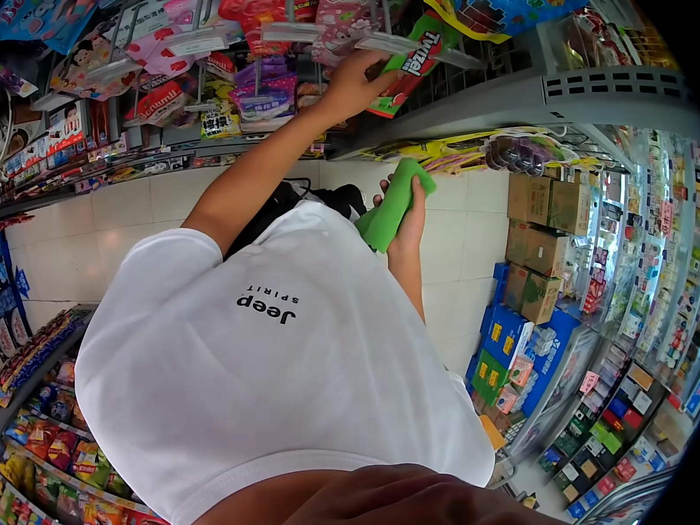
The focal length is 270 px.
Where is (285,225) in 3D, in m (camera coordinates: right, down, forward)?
(-0.097, -0.056, 0.398)

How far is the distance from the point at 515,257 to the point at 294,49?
188.5 centimetres

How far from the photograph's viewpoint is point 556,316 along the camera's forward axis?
1.595 meters

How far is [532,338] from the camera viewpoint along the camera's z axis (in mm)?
1577

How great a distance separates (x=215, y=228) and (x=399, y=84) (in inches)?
13.52

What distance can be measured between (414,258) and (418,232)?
0.046 metres

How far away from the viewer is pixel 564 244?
4.710 ft

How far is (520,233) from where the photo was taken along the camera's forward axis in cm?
166.5

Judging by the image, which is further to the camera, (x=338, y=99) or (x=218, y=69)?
(x=218, y=69)

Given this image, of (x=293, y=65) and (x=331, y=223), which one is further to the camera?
(x=293, y=65)

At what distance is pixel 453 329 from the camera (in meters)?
1.936

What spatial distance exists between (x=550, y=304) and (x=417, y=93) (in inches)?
68.88

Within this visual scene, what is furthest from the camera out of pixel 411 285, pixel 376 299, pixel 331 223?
pixel 411 285

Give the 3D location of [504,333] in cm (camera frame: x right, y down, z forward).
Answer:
(119.0, 52.3, 175.5)

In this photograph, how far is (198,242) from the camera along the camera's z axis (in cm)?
26.1

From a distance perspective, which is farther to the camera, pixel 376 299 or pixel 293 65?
pixel 293 65

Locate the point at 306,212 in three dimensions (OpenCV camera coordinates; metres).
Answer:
(-0.066, -0.077, 0.407)

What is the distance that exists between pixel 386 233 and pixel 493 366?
1.968m

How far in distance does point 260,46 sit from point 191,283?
1.229ft

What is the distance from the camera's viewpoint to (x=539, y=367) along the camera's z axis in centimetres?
156.6

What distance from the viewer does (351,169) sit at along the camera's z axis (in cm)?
132.8

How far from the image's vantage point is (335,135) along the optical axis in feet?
2.614

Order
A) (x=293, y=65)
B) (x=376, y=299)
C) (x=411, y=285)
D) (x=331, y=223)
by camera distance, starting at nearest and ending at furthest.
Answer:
(x=376, y=299) → (x=331, y=223) → (x=411, y=285) → (x=293, y=65)
